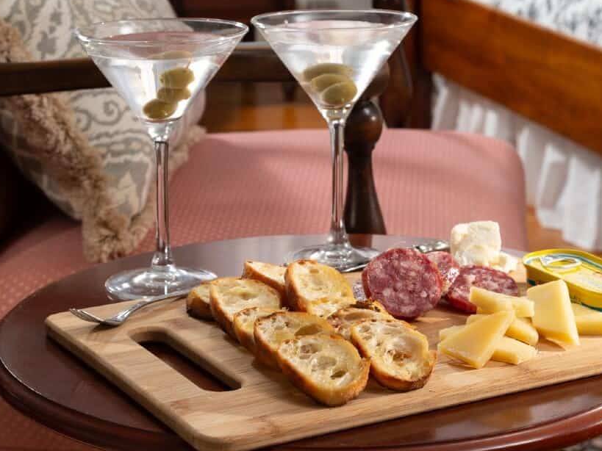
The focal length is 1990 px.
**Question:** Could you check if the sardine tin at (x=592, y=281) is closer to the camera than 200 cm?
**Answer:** Yes.

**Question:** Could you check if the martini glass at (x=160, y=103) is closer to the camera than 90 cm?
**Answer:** No.

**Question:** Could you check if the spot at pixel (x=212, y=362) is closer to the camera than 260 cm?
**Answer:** Yes.

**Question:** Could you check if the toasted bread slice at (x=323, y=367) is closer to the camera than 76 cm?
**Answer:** No.

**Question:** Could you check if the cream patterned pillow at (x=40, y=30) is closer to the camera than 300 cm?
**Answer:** Yes.

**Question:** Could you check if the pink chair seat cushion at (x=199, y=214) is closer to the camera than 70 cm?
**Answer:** No.

